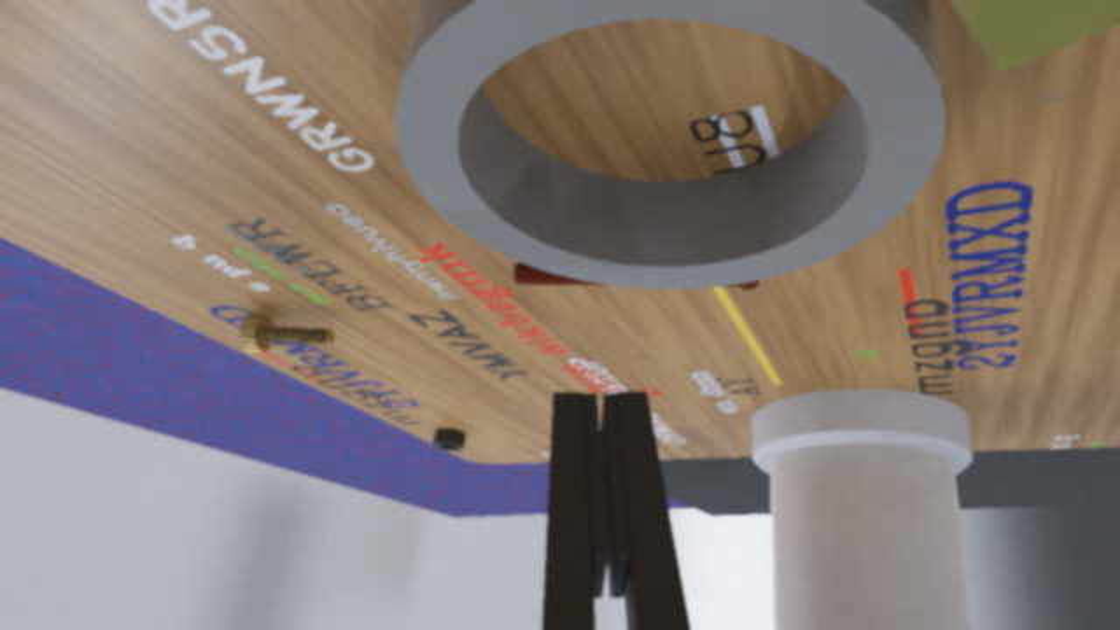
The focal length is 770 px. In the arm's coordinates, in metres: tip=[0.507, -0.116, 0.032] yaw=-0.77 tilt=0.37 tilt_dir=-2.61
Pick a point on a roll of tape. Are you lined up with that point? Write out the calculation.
Roll of tape: pixel (679, 216)
Where the gripper would land: (622, 88)
Offset right in the picture: about 0.017 m
Offset up in the picture: about -0.031 m
Picture right, in the arm's axes = (cos(yaw), sin(yaw)) = (cos(-0.77), sin(-0.77)) = (0.718, -0.696)
Picture up, in the arm's axes = (-sin(yaw), cos(yaw)) = (0.696, 0.718)
Move = offset right * picture right + offset up * picture up = 0.017 * (0.718, -0.696) + (-0.031) * (0.696, 0.718) = (-0.009, -0.034) m
Target = tip + move = (0.507, -0.116) + (-0.009, -0.034) = (0.498, -0.150) m
Distance to move = sqrt((-0.009)^2 + (-0.034)^2) = 0.035 m
Lined up (within 0.02 m)? 0.035 >= 0.02, so no
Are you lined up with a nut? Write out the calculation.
Nut: pixel (448, 440)
Where the gripper would land: (622, 88)
Offset right in the picture: about -0.065 m
Offset up in the picture: about -0.279 m
Picture right, in the arm's axes = (cos(yaw), sin(yaw)) = (cos(-0.77), sin(-0.77)) = (0.718, -0.696)
Picture up, in the arm's axes = (-sin(yaw), cos(yaw)) = (0.696, 0.718)
Move = offset right * picture right + offset up * picture up = -0.065 * (0.718, -0.696) + (-0.279) * (0.696, 0.718) = (-0.241, -0.155) m
Target = tip + move = (0.507, -0.116) + (-0.241, -0.155) = (0.266, -0.271) m
Distance to move = sqrt((-0.241)^2 + (-0.155)^2) = 0.287 m
Lined up (within 0.02 m)? 0.287 >= 0.02, so no
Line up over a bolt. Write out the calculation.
Bolt: pixel (265, 333)
Where the gripper would land: (622, 88)
Offset right in the picture: about -0.121 m
Offset up in the picture: about -0.142 m
Picture right, in the arm's axes = (cos(yaw), sin(yaw)) = (cos(-0.77), sin(-0.77)) = (0.718, -0.696)
Picture up, in the arm's axes = (-sin(yaw), cos(yaw)) = (0.696, 0.718)
Move = offset right * picture right + offset up * picture up = -0.121 * (0.718, -0.696) + (-0.142) * (0.696, 0.718) = (-0.186, -0.018) m
Target = tip + move = (0.507, -0.116) + (-0.186, -0.018) = (0.321, -0.134) m
Distance to move = sqrt((-0.186)^2 + (-0.018)^2) = 0.187 m
Lined up before moving (within 0.02 m)? 0.187 >= 0.02, so no
